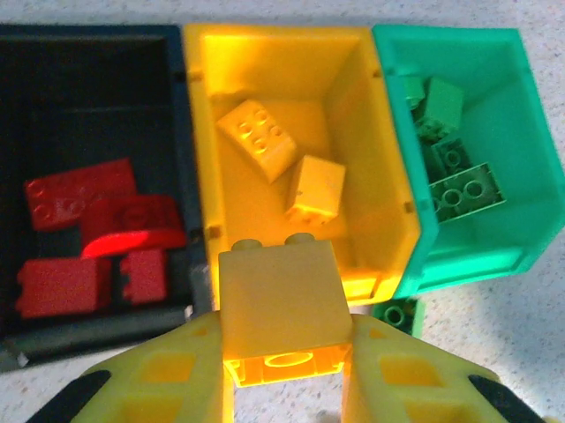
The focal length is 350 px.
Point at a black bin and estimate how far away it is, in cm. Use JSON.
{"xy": [93, 94], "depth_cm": 23.4}
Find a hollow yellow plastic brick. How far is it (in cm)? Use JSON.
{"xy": [285, 312], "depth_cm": 8.4}
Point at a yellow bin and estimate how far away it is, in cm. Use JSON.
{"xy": [316, 77], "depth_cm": 25.6}
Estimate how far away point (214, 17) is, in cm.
29.1
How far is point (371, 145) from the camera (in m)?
0.224
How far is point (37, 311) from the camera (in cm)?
19.2
